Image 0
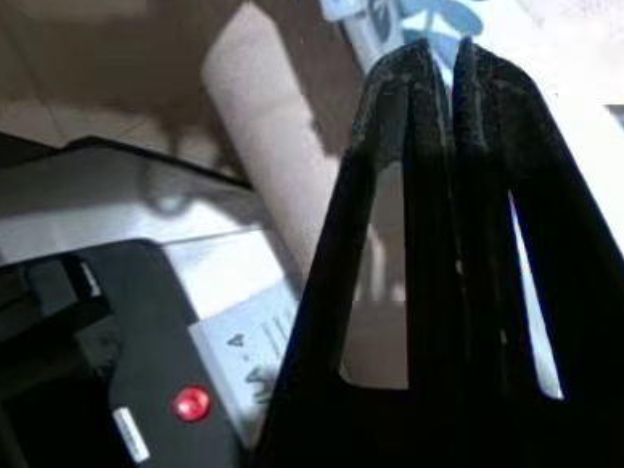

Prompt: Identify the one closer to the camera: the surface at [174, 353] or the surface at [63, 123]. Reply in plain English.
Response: I'd say the surface at [174, 353].

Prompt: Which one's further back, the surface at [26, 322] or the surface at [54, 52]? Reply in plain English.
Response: The surface at [54, 52], I'd say.

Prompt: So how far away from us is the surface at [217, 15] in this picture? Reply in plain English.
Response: Its depth is about 31.0 cm.

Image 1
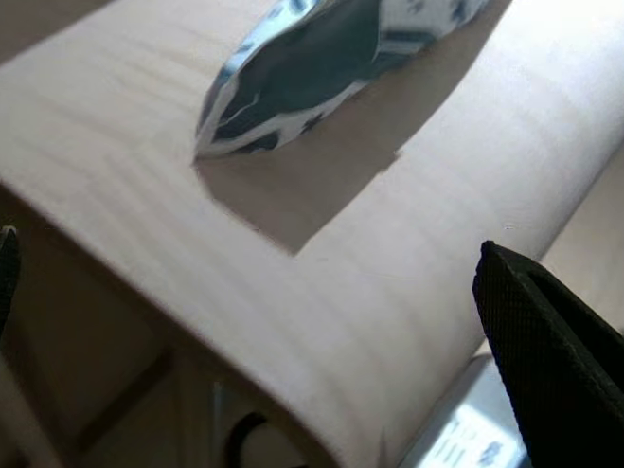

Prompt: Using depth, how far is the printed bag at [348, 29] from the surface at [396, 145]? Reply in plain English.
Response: My estimate is 4.7 cm.

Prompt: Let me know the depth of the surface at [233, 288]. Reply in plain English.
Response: That's 19.5 cm.

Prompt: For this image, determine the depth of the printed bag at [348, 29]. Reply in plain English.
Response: Maybe 22.3 cm.

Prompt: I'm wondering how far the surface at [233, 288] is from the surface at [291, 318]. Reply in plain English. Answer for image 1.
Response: Best guess: 2.1 cm.

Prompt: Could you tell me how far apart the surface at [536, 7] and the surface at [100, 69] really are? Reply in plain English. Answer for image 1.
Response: Roughly 20.2 cm in a straight line.

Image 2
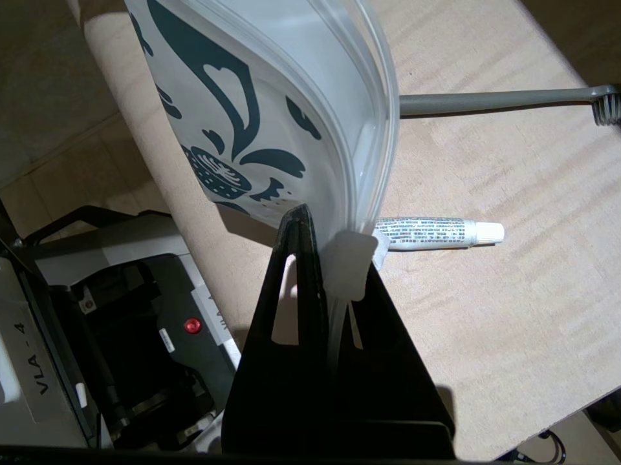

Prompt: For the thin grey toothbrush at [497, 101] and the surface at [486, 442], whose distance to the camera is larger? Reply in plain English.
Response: I think the thin grey toothbrush at [497, 101].

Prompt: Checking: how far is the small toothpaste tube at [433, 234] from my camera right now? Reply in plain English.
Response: 19.2 cm or so.

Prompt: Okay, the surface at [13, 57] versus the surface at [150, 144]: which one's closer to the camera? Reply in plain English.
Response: The surface at [150, 144] is closest.

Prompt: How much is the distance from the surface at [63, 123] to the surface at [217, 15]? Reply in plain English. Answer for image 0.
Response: The distance is about 88.6 cm.

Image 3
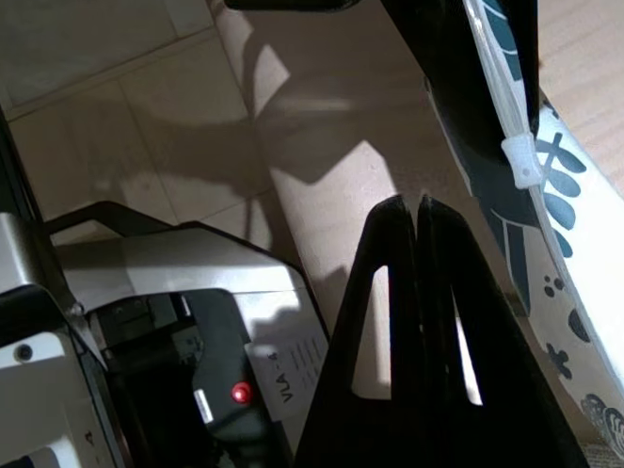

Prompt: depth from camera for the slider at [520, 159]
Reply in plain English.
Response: The depth is 13.9 cm.

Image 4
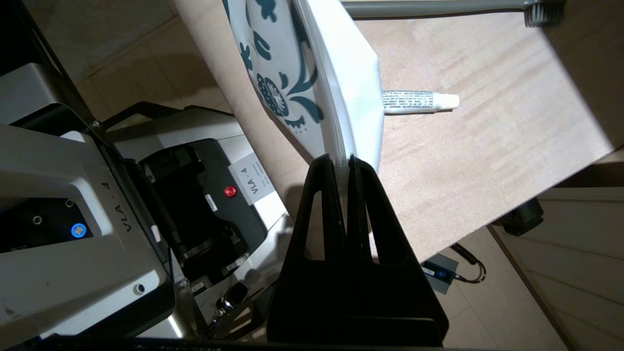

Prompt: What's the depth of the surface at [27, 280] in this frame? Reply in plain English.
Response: Around 19.8 cm.

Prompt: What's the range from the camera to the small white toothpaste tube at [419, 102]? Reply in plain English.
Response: Roughly 20.4 cm.

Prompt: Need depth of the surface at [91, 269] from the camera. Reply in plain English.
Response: 25.7 cm.

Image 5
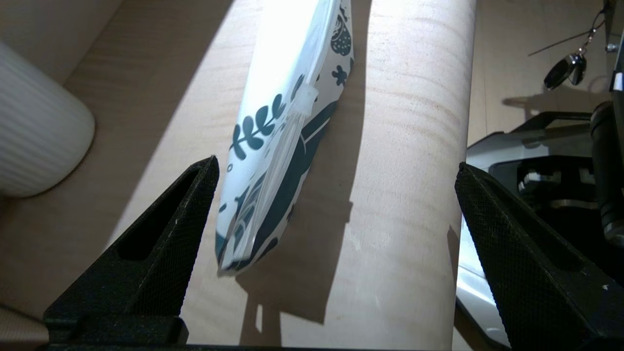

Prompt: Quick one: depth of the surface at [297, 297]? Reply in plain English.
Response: That's 16.2 cm.

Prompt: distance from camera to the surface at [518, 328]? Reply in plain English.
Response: The surface at [518, 328] sits about 8.5 cm away.

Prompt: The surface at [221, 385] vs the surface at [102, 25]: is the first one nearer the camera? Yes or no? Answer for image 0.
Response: Yes.

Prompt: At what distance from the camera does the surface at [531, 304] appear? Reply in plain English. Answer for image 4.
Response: It's 97.8 cm away.

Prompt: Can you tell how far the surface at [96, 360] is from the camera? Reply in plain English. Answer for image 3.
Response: Looks like 46.7 cm.

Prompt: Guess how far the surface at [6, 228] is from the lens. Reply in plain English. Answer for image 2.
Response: It's 37.5 cm away.

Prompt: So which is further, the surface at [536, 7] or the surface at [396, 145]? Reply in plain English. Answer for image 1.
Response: The surface at [536, 7], I'd say.

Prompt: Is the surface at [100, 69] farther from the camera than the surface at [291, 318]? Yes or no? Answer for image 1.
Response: Yes.

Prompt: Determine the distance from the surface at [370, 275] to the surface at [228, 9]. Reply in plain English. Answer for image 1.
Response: Straight line: 15.1 cm.

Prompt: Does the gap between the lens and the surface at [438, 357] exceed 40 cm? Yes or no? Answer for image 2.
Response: No.

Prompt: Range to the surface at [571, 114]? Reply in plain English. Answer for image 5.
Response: That's 72.9 cm.

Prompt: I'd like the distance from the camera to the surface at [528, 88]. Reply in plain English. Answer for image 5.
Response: About 105.3 cm.

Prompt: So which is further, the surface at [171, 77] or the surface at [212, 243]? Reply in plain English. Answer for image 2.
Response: It's the surface at [212, 243].

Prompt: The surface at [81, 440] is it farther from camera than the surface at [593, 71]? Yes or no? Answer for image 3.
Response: Yes.

